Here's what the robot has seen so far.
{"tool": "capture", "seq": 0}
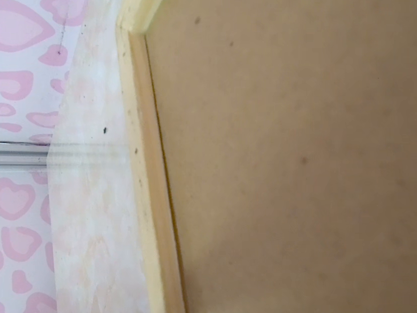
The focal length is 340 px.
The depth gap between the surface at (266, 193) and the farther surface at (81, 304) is 222 mm.
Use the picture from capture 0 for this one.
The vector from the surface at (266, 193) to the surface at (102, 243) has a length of 186 mm.
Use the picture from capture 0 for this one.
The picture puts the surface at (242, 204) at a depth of 87 mm.
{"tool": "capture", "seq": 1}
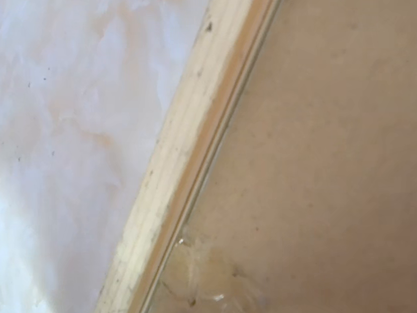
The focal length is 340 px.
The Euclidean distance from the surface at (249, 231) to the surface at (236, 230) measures 5 mm.
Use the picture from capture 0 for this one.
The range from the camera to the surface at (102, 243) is 233 mm.
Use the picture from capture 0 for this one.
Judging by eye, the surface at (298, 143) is 73 mm from the camera.
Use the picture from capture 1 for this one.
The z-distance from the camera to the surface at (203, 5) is 143 mm.
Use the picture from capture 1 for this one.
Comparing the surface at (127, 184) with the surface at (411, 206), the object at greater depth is the surface at (127, 184).
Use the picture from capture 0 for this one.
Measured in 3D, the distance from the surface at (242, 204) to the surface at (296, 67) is 32 mm.
